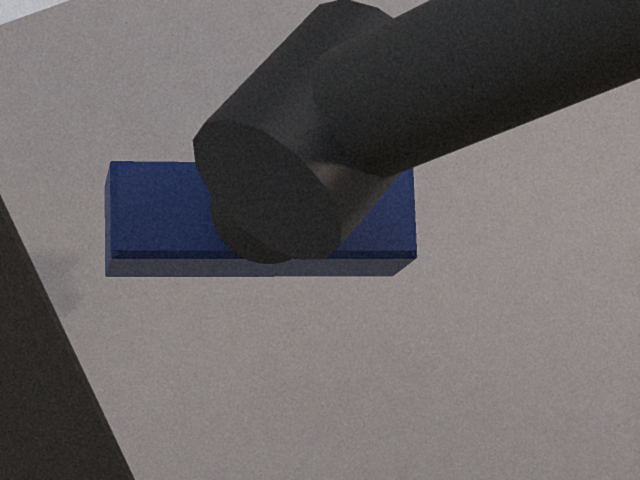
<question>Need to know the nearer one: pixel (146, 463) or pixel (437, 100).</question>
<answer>pixel (437, 100)</answer>
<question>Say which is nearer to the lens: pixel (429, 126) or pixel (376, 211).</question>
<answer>pixel (429, 126)</answer>
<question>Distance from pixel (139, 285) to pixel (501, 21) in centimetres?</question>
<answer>45.7</answer>
